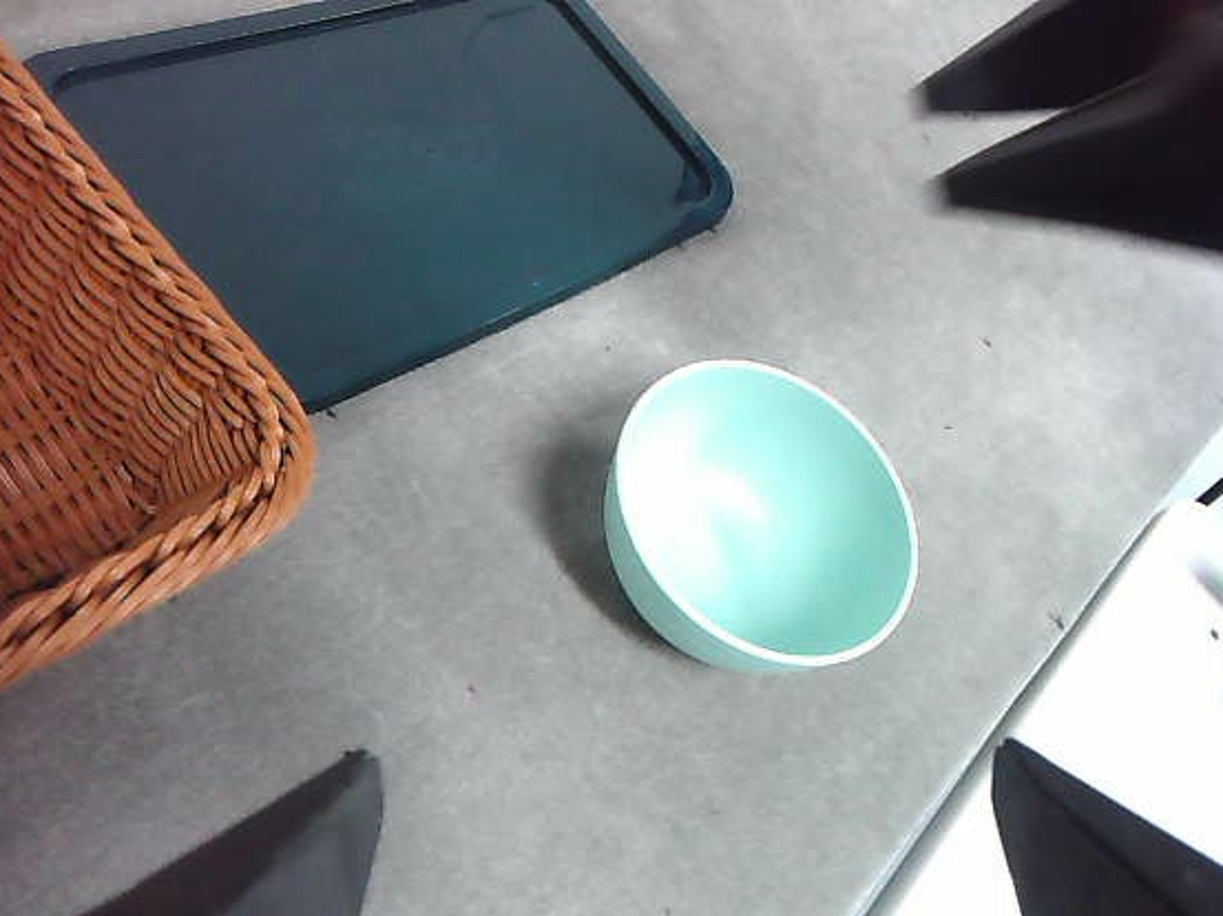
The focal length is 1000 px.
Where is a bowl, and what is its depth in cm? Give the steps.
Pixel: (764, 512)
Opposite edges: (604, 515), (912, 515)
Size in pixels = 912 - 604 = 308 px
Real size ≈ 12.0 cm
Depth = focal length * real size / size in pixels = 1000 * 12.0 / 308 = 39.0 cm
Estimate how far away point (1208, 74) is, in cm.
21.5
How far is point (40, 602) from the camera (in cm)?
23.3
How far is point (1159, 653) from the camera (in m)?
0.495
